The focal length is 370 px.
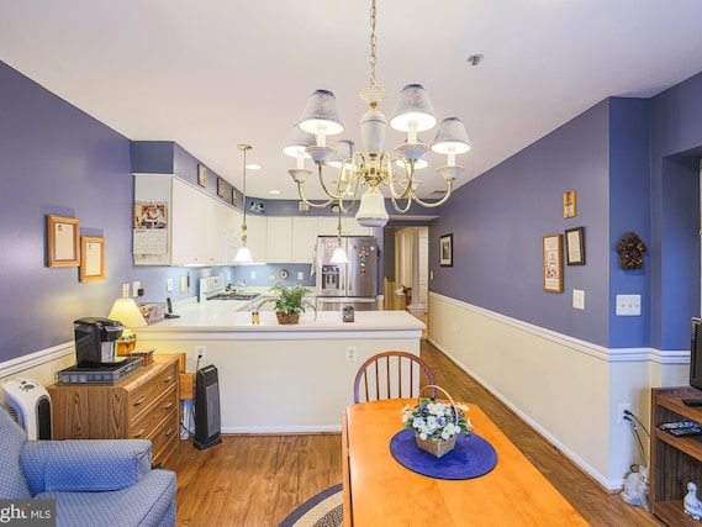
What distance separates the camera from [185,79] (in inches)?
84.9

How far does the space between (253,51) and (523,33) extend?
1.30 m

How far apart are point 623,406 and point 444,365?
9.30 feet

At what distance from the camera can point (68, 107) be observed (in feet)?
8.19

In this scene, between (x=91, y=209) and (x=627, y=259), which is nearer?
(x=627, y=259)

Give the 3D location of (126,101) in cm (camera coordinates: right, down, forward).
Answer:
(-147, -106, 247)

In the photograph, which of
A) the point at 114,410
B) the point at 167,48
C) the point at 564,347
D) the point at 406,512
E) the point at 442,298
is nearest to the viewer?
the point at 406,512

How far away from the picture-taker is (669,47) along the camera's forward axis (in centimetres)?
174

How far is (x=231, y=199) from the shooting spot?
5.15 m

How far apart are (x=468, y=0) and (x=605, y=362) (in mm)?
2239

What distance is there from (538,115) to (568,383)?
1.98 meters

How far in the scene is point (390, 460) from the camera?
1.42m

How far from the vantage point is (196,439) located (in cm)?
291

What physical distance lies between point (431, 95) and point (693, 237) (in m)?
1.86

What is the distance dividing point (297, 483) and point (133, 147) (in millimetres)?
3030

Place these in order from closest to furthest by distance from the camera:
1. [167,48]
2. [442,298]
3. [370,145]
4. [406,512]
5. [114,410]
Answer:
[406,512] < [370,145] < [167,48] < [114,410] < [442,298]

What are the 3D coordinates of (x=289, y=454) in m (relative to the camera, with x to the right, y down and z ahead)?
(-0.46, 1.45, 2.79)

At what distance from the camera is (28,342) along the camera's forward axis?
222 centimetres

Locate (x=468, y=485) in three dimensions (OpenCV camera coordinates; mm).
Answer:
(406, 766, 1247)

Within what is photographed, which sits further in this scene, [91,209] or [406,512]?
[91,209]

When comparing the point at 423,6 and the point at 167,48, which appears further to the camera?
the point at 167,48

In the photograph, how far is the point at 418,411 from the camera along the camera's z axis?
1471 mm

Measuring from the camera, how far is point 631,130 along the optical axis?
229cm
